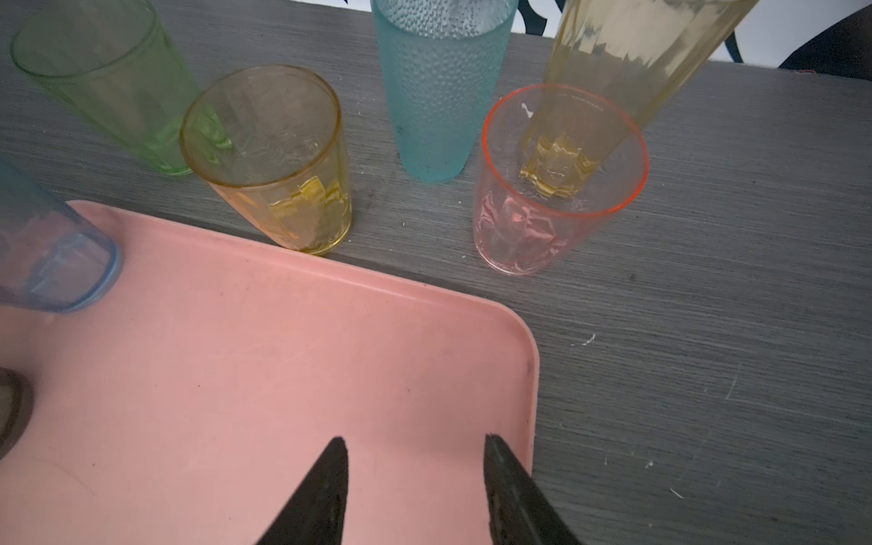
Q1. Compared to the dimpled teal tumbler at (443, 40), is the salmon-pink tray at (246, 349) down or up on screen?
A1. Down.

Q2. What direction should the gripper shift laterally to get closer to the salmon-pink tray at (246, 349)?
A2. Left.

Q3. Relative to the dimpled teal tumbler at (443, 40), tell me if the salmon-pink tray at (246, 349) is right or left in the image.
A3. Left.

